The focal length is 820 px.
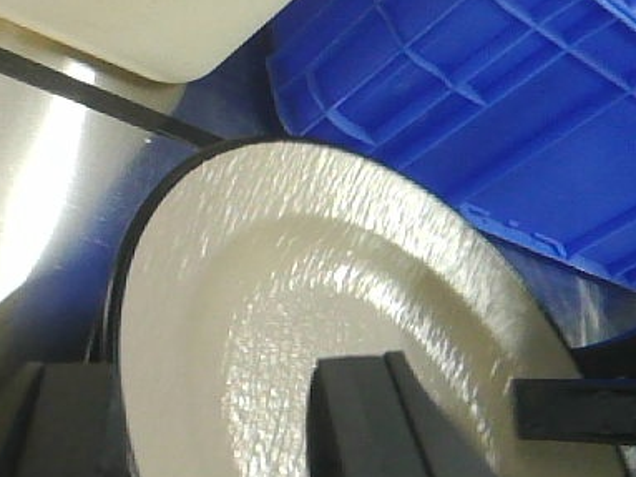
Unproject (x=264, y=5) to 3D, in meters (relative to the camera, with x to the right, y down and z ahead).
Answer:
(-0.021, -0.094, 0.330)

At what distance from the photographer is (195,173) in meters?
0.266

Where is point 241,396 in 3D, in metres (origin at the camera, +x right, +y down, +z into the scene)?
(-0.025, 0.052, 0.270)

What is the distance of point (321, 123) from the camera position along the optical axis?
1.385ft

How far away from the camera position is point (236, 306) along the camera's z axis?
280 millimetres

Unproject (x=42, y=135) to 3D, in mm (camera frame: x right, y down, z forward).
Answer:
(-114, -43, 330)

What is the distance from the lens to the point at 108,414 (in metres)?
0.094

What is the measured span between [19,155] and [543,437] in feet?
0.739

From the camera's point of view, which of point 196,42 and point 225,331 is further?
point 196,42

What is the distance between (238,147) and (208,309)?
60 mm

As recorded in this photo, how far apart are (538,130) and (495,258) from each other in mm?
121

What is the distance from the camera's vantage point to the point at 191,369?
0.830ft

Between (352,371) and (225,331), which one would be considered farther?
(225,331)

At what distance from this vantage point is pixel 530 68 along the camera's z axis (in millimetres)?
413

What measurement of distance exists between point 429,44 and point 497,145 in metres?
0.103

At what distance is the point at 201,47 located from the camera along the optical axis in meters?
0.350

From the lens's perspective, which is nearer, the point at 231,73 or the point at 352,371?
the point at 352,371

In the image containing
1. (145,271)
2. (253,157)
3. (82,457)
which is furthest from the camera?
(253,157)

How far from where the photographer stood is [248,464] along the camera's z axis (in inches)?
10.26

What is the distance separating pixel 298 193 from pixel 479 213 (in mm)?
256

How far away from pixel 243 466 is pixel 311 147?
128mm

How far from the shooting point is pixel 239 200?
28.6 cm

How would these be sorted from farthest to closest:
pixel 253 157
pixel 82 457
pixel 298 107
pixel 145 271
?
1. pixel 298 107
2. pixel 253 157
3. pixel 145 271
4. pixel 82 457
